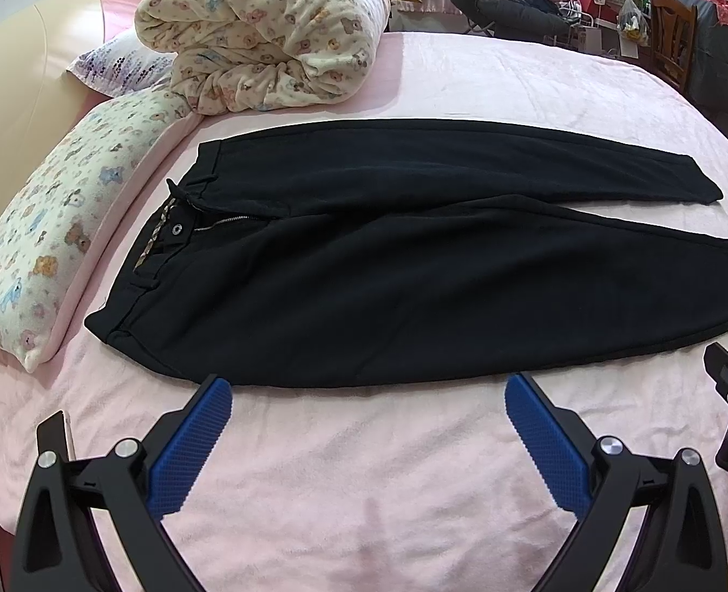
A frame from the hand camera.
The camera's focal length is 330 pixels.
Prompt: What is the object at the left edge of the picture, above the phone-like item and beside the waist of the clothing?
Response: It is a pillow with a cartoon animal print.

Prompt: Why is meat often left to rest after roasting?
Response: So it keeps its juices

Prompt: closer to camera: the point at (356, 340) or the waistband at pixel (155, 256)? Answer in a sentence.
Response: Pretty sure it's the point at (356, 340).

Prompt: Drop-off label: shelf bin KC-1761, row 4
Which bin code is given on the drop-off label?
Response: The bin code on the label is KC-1761.

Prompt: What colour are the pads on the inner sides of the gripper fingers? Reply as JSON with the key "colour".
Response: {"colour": "blue"}

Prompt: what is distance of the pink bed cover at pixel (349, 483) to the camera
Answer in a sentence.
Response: That's 20.9 cm.

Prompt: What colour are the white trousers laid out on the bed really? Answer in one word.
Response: Black

